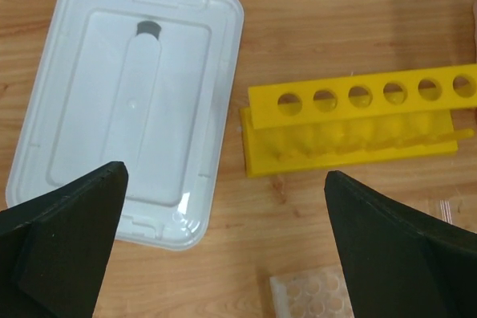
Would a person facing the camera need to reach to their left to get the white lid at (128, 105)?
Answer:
no
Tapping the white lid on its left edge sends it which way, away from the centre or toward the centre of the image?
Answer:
toward the centre
